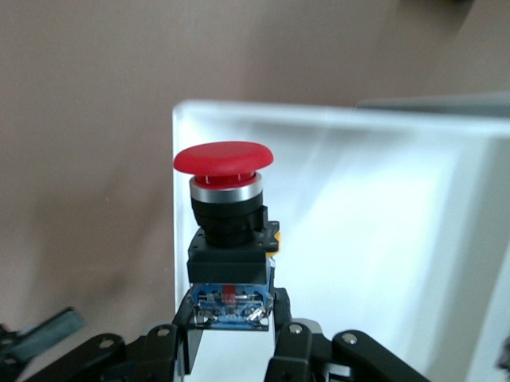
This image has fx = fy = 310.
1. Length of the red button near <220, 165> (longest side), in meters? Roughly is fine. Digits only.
0.04
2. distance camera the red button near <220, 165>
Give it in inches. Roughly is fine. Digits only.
4
